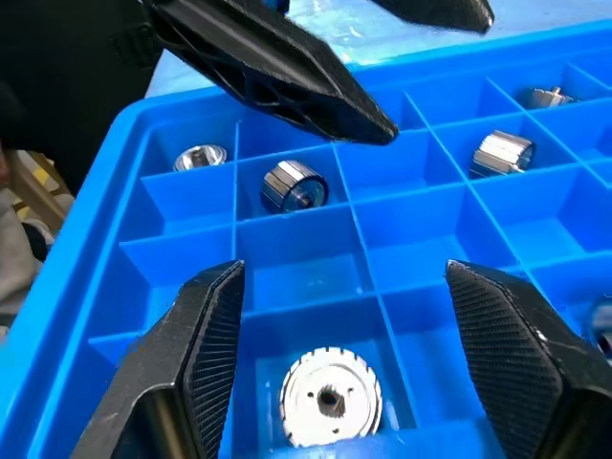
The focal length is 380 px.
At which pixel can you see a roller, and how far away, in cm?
[331,405], 13.3 cm

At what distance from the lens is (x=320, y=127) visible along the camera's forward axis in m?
0.099

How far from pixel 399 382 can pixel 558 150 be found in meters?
0.143

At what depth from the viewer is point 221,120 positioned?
228 mm

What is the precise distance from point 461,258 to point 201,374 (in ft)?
0.479

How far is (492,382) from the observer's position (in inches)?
3.09

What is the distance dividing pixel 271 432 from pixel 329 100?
0.385ft

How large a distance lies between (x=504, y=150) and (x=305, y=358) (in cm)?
14.0

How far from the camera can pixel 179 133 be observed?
230mm

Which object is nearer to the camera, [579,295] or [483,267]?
[483,267]

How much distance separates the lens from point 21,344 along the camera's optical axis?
4.54 inches

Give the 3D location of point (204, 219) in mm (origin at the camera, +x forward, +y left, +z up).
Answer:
(213, 56, 8)

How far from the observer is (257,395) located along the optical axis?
147mm

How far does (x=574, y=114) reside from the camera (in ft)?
0.665

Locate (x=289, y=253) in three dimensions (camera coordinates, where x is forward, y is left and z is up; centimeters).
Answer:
(18.5, 0.7, -1.0)

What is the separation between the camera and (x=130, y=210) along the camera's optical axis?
0.595 feet

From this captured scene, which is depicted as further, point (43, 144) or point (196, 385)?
point (43, 144)

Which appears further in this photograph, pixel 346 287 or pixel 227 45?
pixel 346 287
